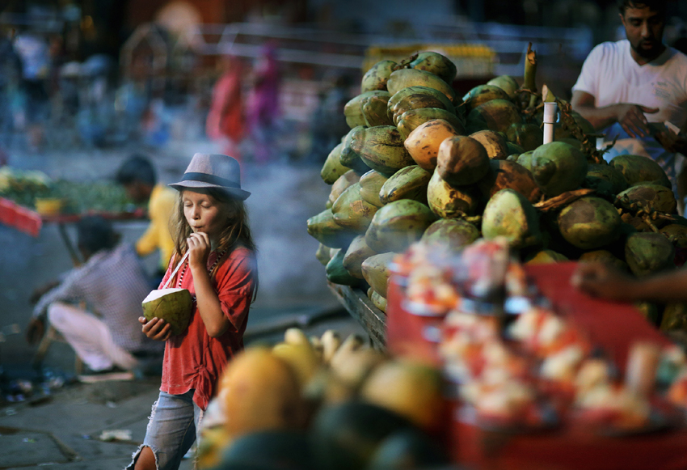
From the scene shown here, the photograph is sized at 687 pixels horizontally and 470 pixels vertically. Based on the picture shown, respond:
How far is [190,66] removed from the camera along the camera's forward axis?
22781 millimetres

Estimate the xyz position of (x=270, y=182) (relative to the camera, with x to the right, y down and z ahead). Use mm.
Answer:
(-1486, -1068, 12891)

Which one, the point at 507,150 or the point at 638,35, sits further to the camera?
the point at 638,35

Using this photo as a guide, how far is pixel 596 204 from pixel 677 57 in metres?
2.44

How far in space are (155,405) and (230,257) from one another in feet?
2.25

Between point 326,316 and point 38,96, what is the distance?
16.5 m

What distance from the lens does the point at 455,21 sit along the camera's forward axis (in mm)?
20953

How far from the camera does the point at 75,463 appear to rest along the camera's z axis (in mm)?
3678

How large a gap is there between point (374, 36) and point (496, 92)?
17.6 meters

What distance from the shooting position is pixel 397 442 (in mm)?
1162

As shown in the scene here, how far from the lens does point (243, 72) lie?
17109 mm

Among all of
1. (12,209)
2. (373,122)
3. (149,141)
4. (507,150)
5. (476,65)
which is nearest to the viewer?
(507,150)

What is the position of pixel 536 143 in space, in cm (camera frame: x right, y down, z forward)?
(95, -45, 312)

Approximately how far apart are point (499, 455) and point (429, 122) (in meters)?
1.73

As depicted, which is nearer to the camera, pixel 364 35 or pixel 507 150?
pixel 507 150

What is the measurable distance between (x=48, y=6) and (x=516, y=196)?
1205 inches

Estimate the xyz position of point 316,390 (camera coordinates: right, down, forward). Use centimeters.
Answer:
(-6, 36, 147)

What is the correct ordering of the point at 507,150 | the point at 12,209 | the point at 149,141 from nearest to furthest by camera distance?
the point at 507,150, the point at 12,209, the point at 149,141

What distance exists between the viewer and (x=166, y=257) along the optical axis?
17.0ft

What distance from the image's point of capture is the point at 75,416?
4.29 meters

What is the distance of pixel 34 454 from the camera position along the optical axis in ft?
12.3

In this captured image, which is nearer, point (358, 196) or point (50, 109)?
point (358, 196)

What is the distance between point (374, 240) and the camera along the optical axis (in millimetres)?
2662
